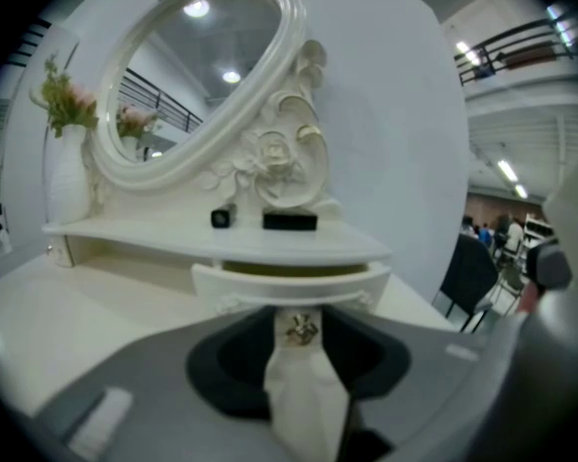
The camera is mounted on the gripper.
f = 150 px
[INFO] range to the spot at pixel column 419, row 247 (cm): 34.5
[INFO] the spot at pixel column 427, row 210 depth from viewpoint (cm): 31.7
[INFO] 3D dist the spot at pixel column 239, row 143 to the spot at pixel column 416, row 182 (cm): 40.7
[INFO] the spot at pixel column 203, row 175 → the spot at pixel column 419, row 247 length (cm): 54.8
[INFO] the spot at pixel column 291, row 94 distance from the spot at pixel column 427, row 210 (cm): 42.8
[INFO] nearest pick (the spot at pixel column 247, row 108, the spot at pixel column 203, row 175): spot at pixel column 247, row 108
